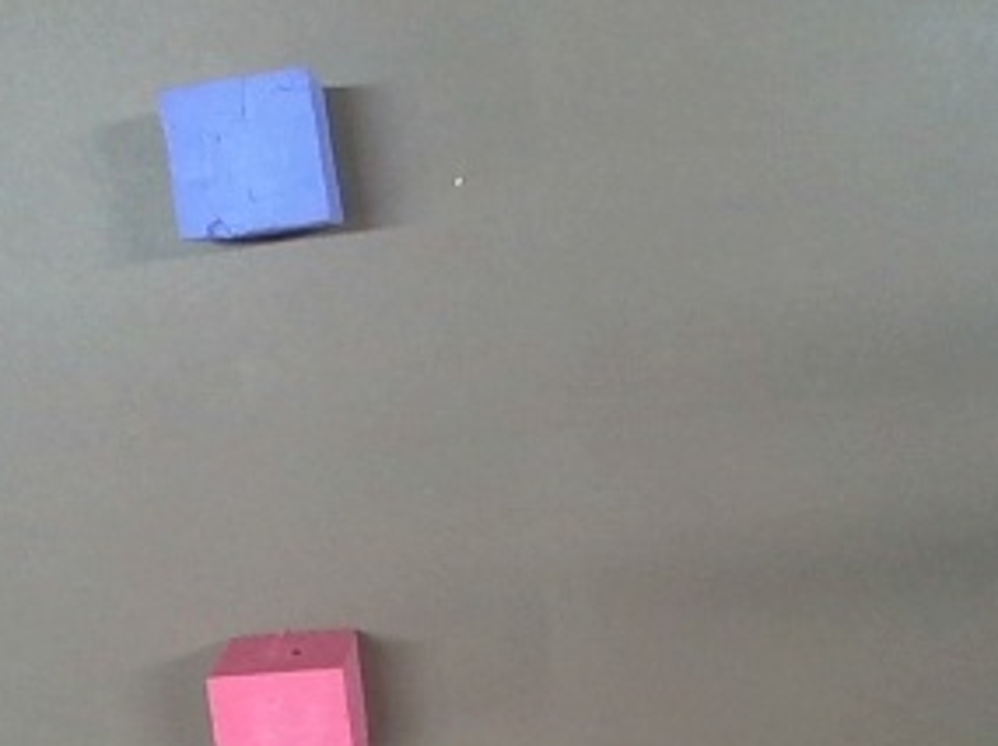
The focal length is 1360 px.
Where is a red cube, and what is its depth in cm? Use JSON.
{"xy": [285, 719], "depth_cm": 58.6}
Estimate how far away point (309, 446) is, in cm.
61.6
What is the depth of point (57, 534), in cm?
63.1
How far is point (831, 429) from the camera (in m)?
0.60
